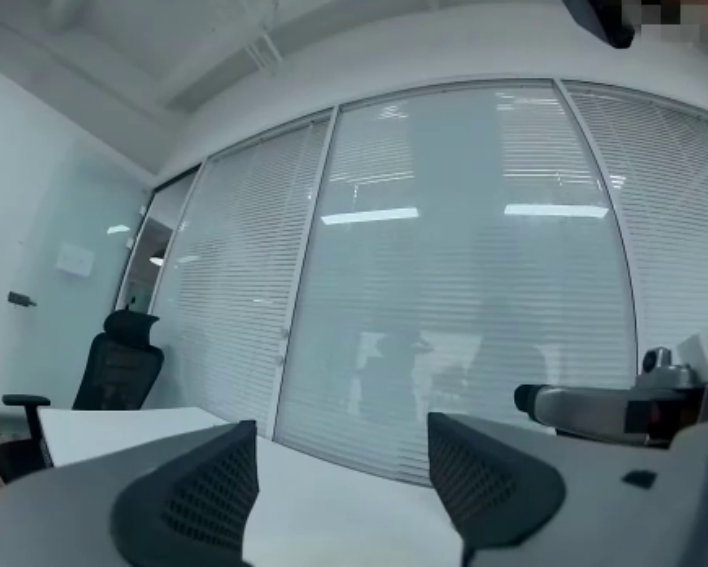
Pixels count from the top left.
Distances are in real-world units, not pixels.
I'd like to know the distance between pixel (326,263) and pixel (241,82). about 225 cm
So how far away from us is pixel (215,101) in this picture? about 189 cm
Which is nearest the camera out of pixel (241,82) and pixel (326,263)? pixel (326,263)
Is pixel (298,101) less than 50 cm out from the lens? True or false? false
